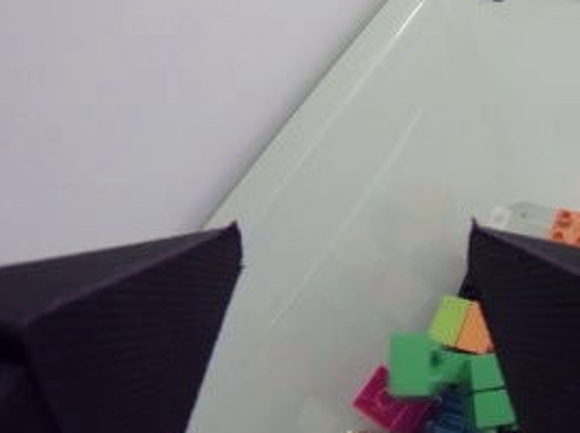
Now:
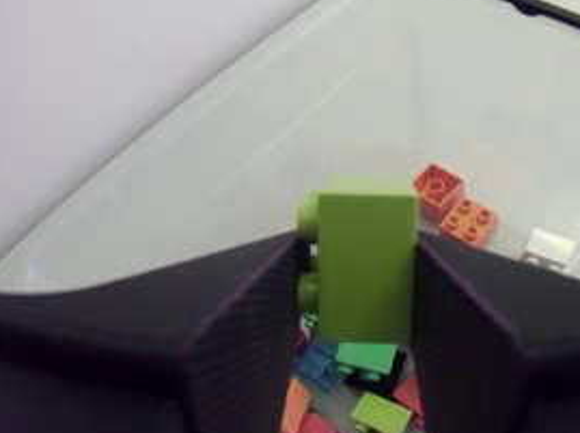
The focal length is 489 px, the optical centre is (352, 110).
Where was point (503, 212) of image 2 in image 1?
out of view
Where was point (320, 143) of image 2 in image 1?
[404, 195]
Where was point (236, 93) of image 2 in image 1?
[304, 167]
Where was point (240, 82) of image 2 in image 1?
[305, 154]
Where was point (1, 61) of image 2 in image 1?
[41, 182]
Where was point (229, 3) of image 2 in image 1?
[262, 68]
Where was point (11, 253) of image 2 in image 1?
hidden
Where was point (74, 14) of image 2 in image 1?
[105, 117]
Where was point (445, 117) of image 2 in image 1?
[523, 131]
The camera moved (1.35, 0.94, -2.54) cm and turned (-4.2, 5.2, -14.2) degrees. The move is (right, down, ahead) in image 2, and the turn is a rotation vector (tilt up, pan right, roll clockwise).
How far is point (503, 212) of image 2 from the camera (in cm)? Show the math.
Match in image 1: out of view, so can't triangulate
Estimated depth ≈ 35.0 cm
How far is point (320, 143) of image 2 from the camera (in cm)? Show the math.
Match in image 1: (404, 195)
Lens distortion: small
With the camera's turn undone = (404, 195) rotated by (4.2, -5.2, 14.2) degrees = (342, 163)
Shift in x = 342 - 320 = 22 px
Pixels from centre = 342 - 352 = -10 px
Depth = (focal length * move right - pixels from centre * move ahead) / shift = (489 * 1.35 - (-10) * (-2.54)) / 22 = (660.15 - 25.4) / 22 = 634.75 / 22 = 28.9 cm
